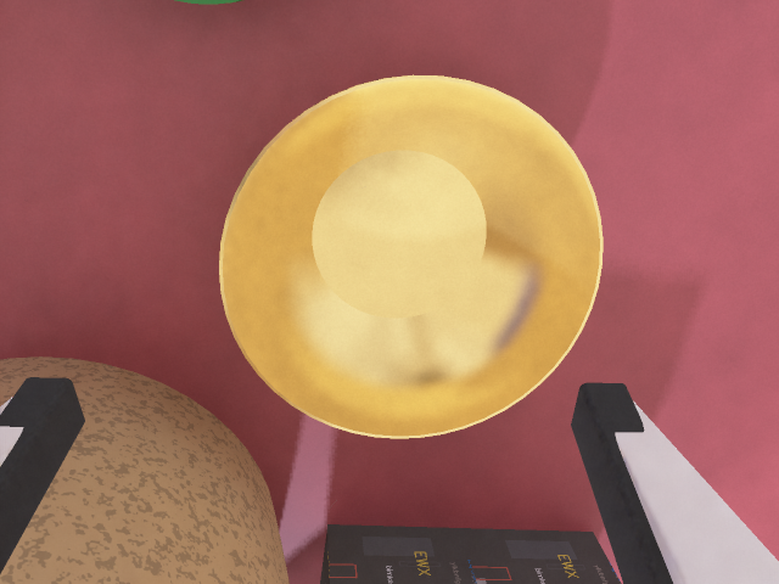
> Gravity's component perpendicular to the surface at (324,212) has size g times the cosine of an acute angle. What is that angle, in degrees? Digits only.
1
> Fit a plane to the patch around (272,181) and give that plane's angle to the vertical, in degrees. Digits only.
36
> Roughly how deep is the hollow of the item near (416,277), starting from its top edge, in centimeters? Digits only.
4.0
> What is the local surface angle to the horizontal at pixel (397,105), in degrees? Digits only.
50
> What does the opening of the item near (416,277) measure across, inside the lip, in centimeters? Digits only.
11.9
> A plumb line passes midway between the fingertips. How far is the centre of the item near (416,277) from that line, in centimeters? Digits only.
3.1
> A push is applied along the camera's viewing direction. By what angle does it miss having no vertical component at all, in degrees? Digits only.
66
